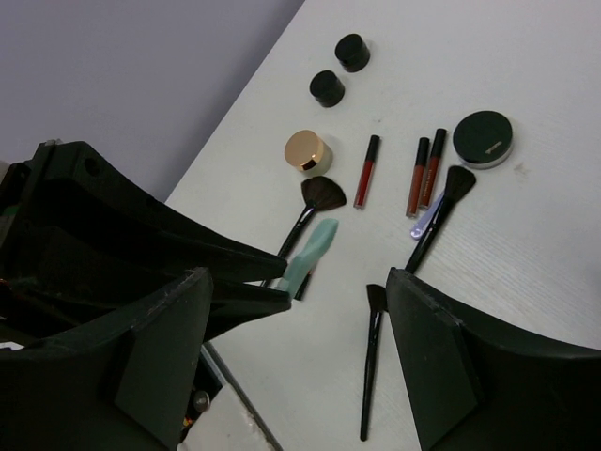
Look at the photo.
Prompt: How much is the width of the gold compact at (307, 151) in cm? Format: JSON
Response: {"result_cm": 6.9}

Prompt: Work out how far the purple spatula at (423, 218) is from the black compact at (483, 138). Report lengths in cm. Format: JSON
Response: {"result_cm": 11.0}

Prompt: depth from camera for the gold compact at (307, 151)
Report lengths in cm. Format: JSON
Response: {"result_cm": 50.9}

